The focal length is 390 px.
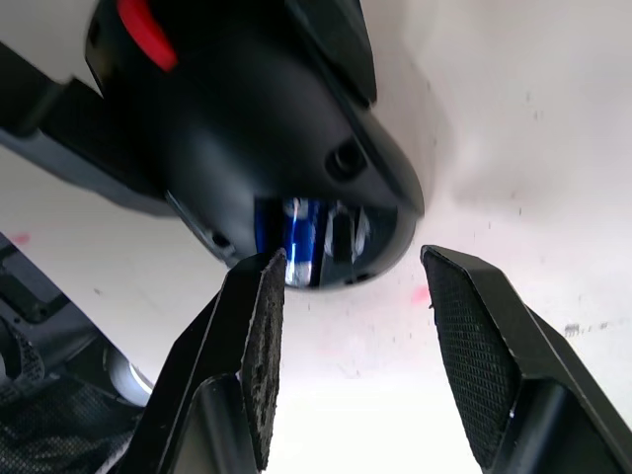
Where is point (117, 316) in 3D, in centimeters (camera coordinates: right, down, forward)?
(-8.9, 3.6, 17.3)

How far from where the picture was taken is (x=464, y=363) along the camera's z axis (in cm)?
7.7

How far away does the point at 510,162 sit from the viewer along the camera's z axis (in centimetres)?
11.8

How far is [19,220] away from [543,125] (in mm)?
192

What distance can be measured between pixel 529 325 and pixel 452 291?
0.02 metres

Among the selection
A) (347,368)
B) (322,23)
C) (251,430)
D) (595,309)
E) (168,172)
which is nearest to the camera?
(251,430)

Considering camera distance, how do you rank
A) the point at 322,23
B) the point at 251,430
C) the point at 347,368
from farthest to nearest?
the point at 347,368, the point at 322,23, the point at 251,430

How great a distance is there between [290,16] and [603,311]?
139mm

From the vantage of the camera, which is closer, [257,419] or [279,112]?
[257,419]

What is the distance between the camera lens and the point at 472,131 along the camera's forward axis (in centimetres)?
11.5

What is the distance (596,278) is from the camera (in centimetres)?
13.1

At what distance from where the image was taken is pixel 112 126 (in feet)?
0.34

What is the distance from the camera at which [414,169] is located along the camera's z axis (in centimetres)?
12.3

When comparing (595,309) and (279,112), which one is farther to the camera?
(595,309)

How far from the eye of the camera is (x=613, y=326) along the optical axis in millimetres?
138

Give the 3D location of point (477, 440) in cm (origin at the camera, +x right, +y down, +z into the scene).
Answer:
(3.0, 3.8, 7.2)

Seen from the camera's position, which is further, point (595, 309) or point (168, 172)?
point (595, 309)

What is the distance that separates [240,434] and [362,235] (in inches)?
2.62

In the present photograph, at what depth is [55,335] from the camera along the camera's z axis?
1.063ft

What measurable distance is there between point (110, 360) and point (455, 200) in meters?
0.35

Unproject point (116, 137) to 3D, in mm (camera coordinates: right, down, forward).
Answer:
(-53, -26, 103)

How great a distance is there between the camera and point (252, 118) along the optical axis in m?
0.09
